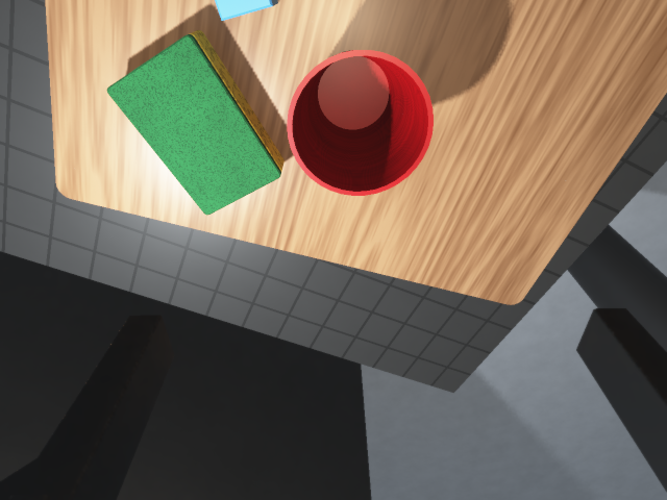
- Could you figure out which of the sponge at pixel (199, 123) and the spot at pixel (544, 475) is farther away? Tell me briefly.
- I'd go with the spot at pixel (544, 475).
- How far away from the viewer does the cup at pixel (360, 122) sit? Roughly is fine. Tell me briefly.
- Maybe 13 in.
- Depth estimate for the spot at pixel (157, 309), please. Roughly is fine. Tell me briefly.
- Its depth is about 29 in.
